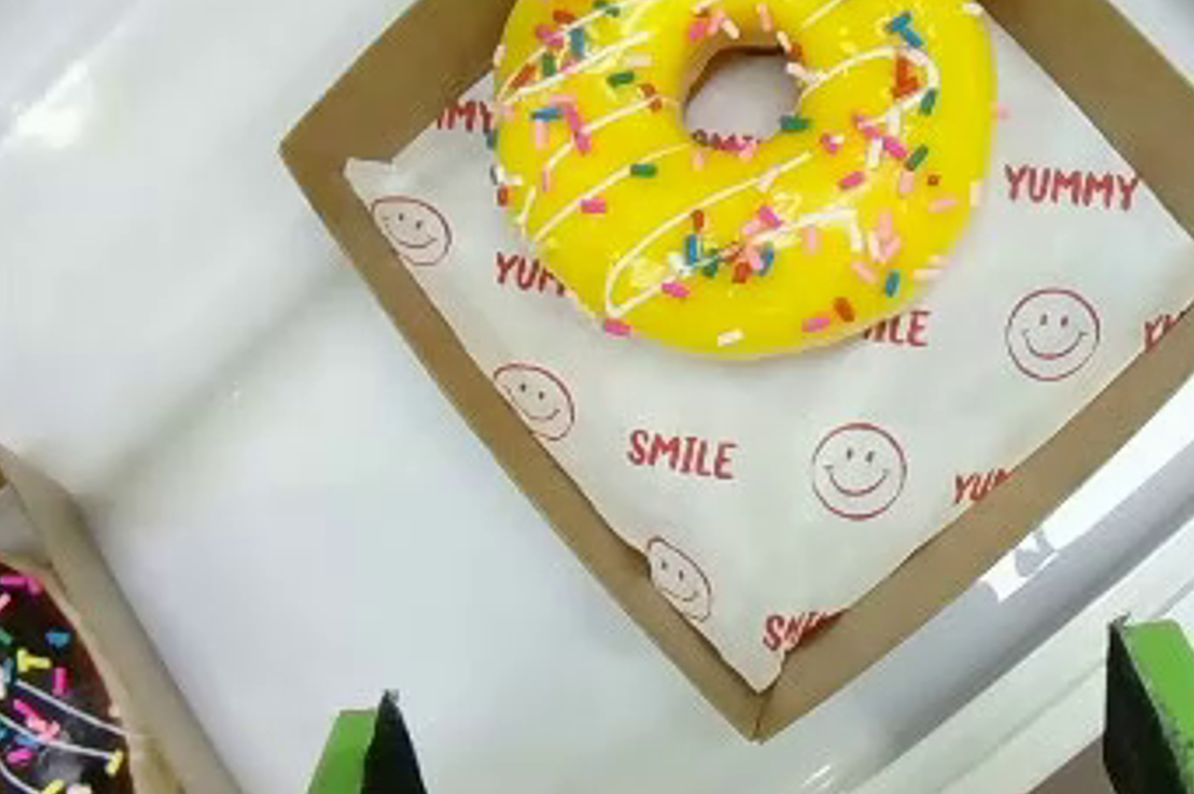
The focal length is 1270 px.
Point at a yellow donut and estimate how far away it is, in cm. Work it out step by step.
Pixel: (768, 250)
Opposite edges: (495, 106), (992, 106)
Span in the image = 992 − 495 = 497 px
Real span ≈ 8.8 cm
Depth = focal length × real span / span in the image = 1270 × 8.8 / 497 = 22.5 cm
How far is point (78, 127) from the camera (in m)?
0.276
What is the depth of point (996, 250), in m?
0.232
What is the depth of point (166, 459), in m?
0.258
